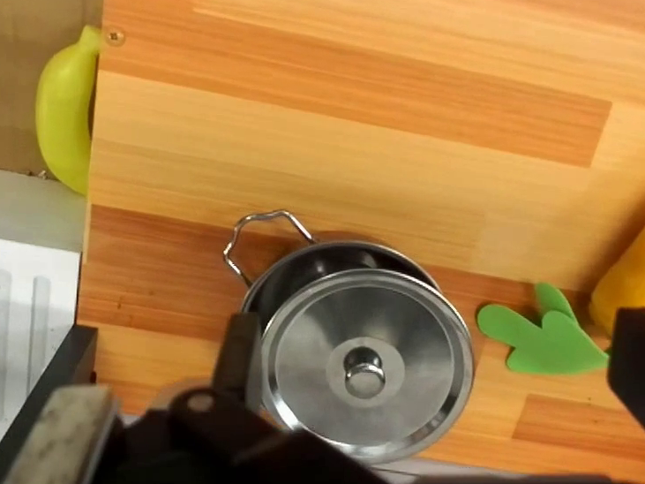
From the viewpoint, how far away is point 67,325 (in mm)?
322

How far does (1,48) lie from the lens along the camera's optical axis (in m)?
0.38

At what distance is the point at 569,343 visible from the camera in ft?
0.96

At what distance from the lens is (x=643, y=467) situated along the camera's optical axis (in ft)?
1.15

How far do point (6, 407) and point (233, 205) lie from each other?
0.547ft

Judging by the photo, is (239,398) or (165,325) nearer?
(239,398)

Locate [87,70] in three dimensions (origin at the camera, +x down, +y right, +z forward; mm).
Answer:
(-93, -127, 356)

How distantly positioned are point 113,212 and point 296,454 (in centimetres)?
22.8

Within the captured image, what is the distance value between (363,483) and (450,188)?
22.3 centimetres

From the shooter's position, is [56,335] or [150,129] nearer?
[150,129]

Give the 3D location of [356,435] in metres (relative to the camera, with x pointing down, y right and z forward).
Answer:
(0.087, 0.015, 0.288)

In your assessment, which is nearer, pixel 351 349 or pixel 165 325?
pixel 351 349

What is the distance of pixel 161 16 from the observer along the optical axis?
0.27m

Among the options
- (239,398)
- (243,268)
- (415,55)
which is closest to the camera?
(239,398)

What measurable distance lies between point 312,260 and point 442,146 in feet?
0.25

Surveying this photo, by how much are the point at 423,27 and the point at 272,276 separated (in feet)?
0.40

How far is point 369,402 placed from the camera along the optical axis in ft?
0.93

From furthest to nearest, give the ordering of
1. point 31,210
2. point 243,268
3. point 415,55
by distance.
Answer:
point 31,210
point 243,268
point 415,55

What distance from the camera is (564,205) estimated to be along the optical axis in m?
0.30

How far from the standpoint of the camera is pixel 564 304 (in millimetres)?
292

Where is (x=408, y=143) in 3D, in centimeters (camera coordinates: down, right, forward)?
(-4.3, 3.8, 28.7)

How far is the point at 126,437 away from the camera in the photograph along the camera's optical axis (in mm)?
110

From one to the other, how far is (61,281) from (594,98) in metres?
0.26
